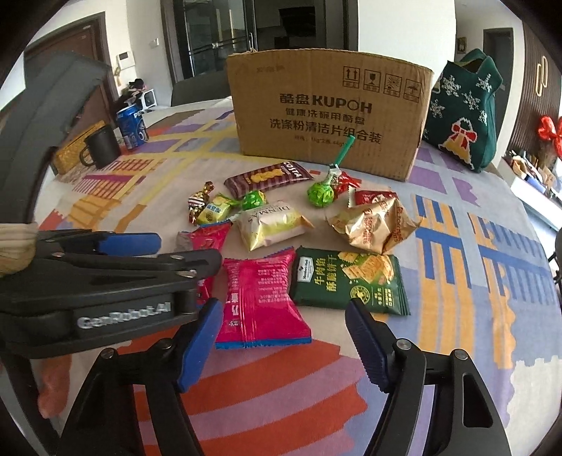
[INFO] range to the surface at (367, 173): 24.7 centimeters
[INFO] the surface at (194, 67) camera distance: 131.5 centimeters
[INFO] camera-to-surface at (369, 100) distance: 17.6 centimeters
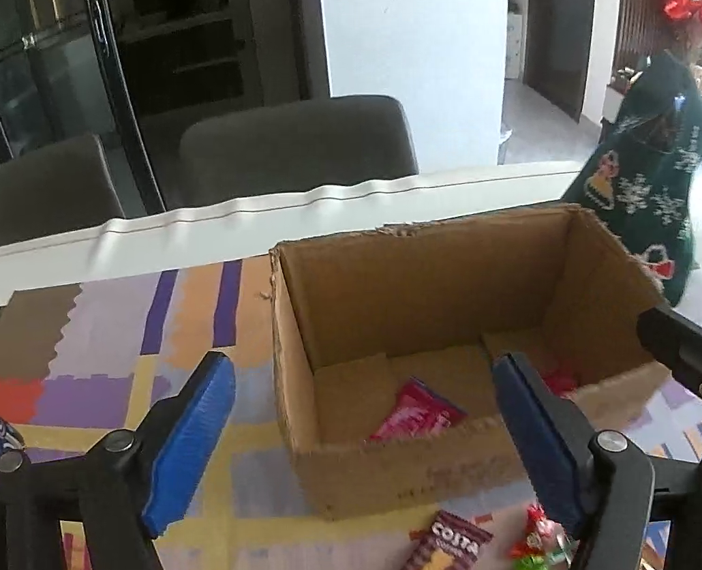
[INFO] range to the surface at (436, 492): 25.0 centimeters
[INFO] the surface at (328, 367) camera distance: 36.7 centimeters
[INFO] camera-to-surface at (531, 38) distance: 279.5 centimeters
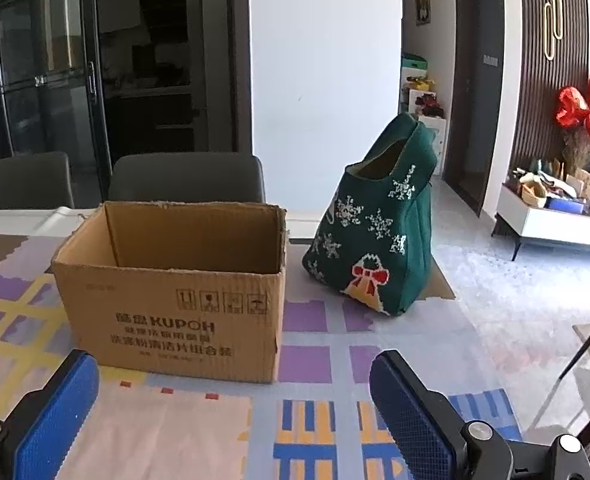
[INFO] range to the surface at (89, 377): 9.4 centimeters
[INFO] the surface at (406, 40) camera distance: 391.6 centimeters
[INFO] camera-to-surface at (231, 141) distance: 164.6 centimeters
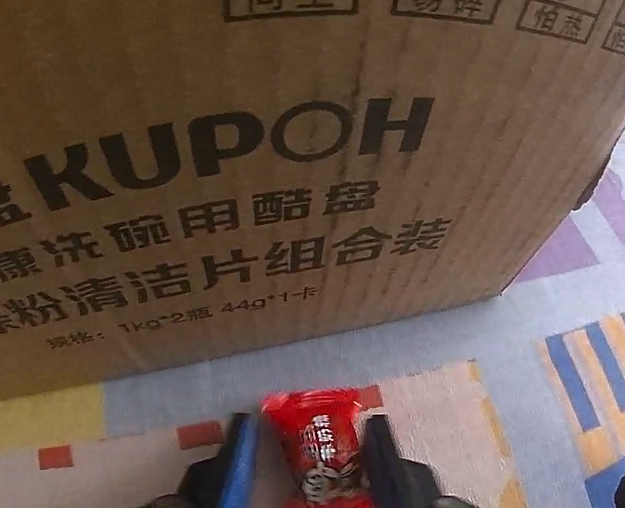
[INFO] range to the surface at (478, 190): 8.9 centimeters
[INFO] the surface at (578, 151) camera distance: 8.4 centimeters
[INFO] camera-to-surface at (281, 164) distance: 7.0 centimeters
